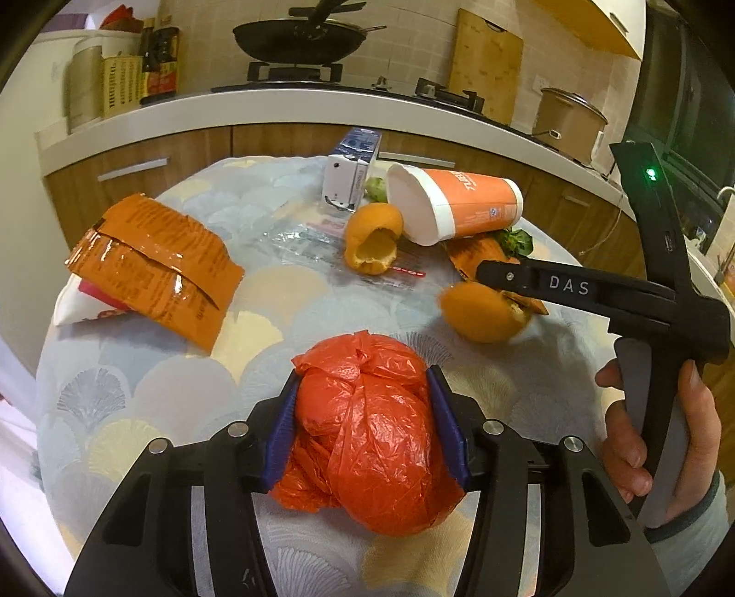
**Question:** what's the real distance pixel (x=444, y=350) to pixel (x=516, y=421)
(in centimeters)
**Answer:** 6.5 cm

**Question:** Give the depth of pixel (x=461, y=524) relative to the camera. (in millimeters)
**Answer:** 97 mm

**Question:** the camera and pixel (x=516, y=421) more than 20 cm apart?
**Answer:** no

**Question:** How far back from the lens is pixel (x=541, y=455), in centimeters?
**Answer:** 6.4 cm

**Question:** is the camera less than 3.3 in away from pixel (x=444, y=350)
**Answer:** no

